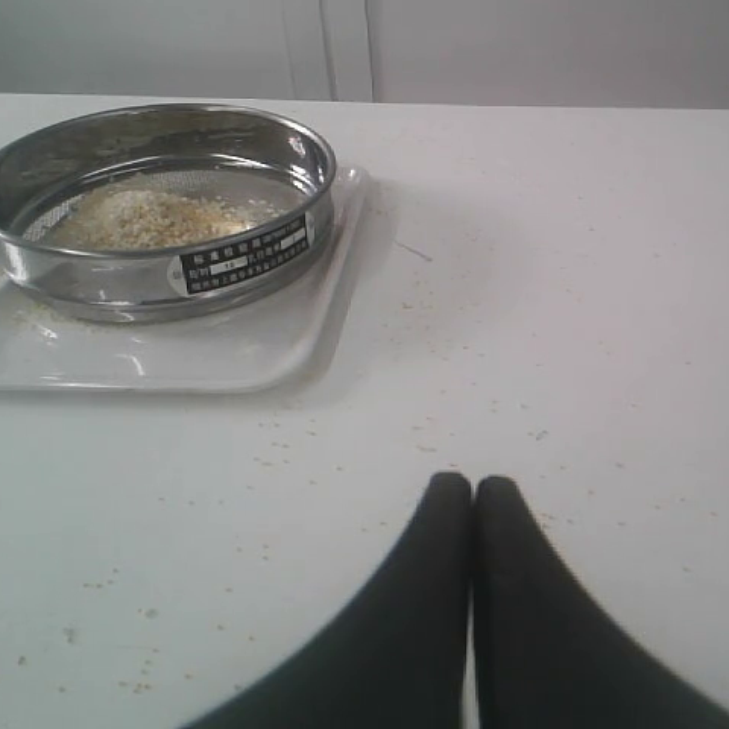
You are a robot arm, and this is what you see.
Could you estimate how far the small dark label located at (245, 251) is from the fingertips of the gripper? [mm]
about 329 millimetres
